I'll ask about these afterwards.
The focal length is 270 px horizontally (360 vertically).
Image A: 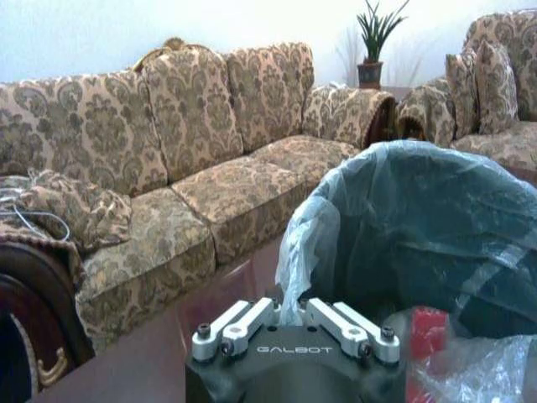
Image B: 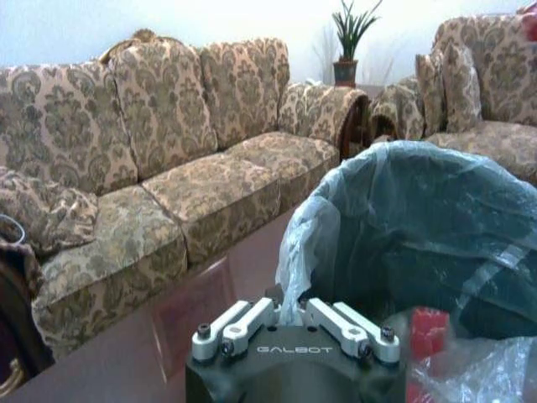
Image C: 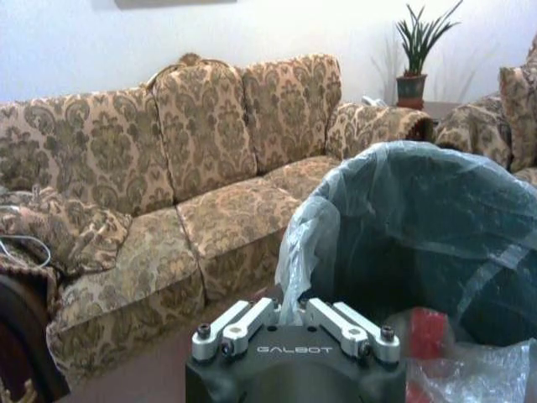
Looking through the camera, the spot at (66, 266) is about 1.07 m away.
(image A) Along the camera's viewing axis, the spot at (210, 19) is 2.00 m out.
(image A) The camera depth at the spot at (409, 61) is 3.33 m.
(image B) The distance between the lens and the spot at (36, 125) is 1.29 m.
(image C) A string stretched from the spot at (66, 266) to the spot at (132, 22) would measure 1.16 m.
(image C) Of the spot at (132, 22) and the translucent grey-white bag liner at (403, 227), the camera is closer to the translucent grey-white bag liner at (403, 227).
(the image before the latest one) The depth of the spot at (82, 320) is 0.98 m.
